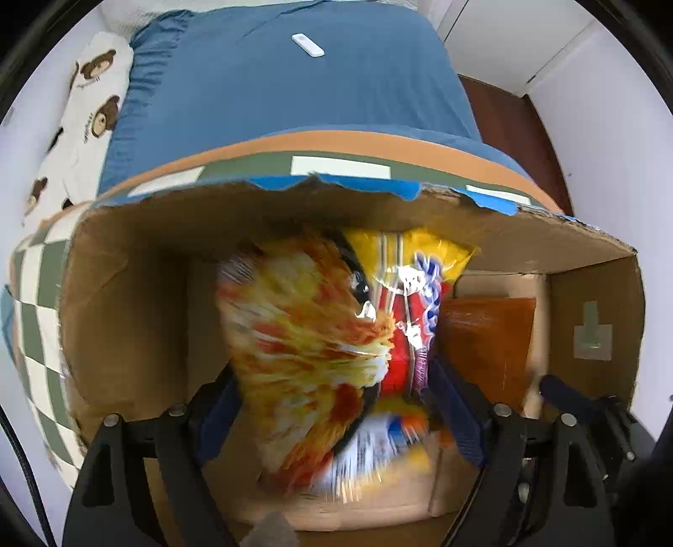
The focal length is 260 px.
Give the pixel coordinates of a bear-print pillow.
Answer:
(92, 84)

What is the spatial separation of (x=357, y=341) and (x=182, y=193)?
8.2 centimetres

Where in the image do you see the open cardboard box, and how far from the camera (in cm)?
[126,295], 10.7 cm

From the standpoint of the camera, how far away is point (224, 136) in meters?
0.54

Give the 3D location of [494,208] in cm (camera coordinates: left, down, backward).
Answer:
(-5.5, -2.7, -7.6)

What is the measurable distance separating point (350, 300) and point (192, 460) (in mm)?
75

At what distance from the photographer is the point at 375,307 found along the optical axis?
0.312 feet

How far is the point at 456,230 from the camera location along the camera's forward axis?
0.10 metres

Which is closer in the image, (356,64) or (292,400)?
(292,400)

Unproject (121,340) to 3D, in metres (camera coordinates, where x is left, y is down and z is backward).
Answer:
(0.118, 0.031, -0.102)

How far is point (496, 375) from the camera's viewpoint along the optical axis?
0.451 feet

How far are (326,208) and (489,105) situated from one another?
1837mm

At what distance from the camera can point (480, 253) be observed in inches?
5.19

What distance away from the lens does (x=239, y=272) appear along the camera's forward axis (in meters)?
0.10

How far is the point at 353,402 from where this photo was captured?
0.303 feet

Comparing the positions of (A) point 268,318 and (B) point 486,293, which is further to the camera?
(B) point 486,293

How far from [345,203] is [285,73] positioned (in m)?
0.77

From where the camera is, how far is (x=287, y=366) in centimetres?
9.2

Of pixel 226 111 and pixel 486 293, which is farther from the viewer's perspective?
pixel 226 111

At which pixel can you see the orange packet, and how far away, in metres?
(488, 337), 0.143 metres
